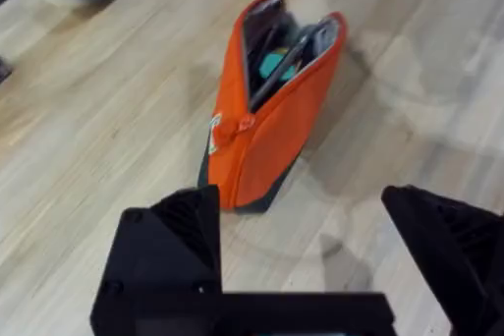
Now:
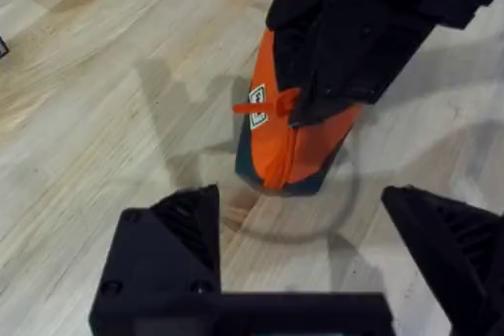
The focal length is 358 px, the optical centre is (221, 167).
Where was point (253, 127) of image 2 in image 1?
[211, 151]
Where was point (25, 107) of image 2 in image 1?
[23, 126]
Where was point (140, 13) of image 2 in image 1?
[128, 35]
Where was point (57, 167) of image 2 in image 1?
[47, 181]
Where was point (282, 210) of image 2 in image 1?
[235, 226]
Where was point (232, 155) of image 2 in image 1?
[196, 174]
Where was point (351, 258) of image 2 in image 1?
[291, 270]
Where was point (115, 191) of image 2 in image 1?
[94, 203]
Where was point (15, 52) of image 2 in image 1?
[17, 73]
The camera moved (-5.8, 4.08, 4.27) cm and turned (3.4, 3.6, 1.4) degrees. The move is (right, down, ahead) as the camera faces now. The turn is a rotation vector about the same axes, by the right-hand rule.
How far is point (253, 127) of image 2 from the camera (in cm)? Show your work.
Same point in image 1: (211, 151)
Lens distortion: small
Corrected for the turn = (211, 151) rotated by (-3.4, -3.6, -1.4) degrees = (188, 173)
Disparity in x = 188 − 253 = -65 px
Pixels from centre = 188 − 221 = -33 px
Depth = (focal length × move right − pixels from centre × move ahead) ÷ disparity = (358 × (-5.8) − (-33) × 4.27) ÷ (-65) = (-2076.4 − (-140.91)) ÷ (-65) = -1935.49 ÷ (-65) = 29.8 cm
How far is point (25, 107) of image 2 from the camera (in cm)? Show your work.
Same point in image 1: (23, 126)
Lens distortion: small
Corrected for the turn = (23, 126) rotated by (-3.4, -3.6, -1.4) degrees = (-7, 152)
Disparity in y = 152 − 107 = 45 px
Pixels from centre = 152 − 167 = -15 px
Depth = (focal length × move down − pixels from centre × move ahead) ÷ disparity = (358 × 4.08 − (-15) × 4.27) ÷ 45 = (1460.64 − (-64.05)) ÷ 45 = 1524.69 ÷ 45 = 33.9 cm
